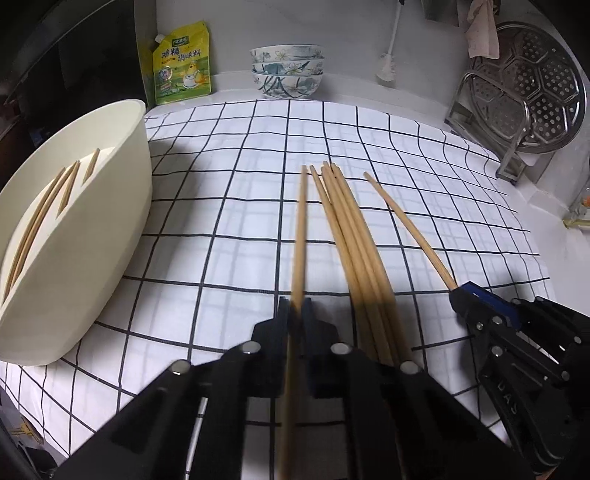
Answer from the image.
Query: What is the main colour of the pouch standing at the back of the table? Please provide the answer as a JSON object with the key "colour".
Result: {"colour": "yellow"}
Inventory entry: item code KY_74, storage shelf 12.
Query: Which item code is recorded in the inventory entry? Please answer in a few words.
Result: KY_74
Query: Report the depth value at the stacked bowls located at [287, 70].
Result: 25.1 centimetres.
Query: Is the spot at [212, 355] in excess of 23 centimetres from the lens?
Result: No.
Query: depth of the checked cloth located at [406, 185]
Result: 21.2 centimetres.
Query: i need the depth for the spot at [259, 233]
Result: 16.0 centimetres.
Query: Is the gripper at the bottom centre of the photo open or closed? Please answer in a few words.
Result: Slightly open
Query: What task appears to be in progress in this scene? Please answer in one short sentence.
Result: Robotic grippers appear to be picking up chopsticks and placing them in a container.
